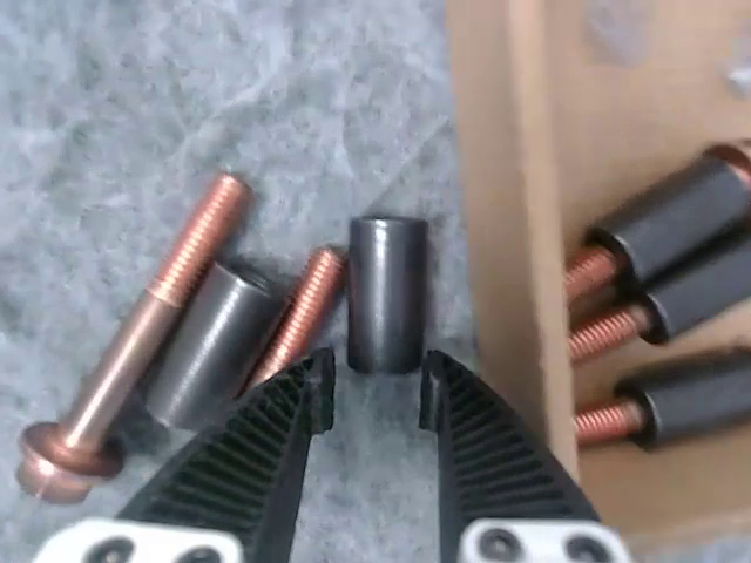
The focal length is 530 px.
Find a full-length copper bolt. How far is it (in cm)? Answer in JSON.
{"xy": [130, 363], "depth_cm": 11.9}
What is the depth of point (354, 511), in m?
0.14
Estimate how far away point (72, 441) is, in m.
0.12
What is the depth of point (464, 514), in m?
0.08
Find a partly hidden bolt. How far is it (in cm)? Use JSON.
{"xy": [299, 314], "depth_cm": 12.8}
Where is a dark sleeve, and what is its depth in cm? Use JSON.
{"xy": [387, 294], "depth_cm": 12.3}
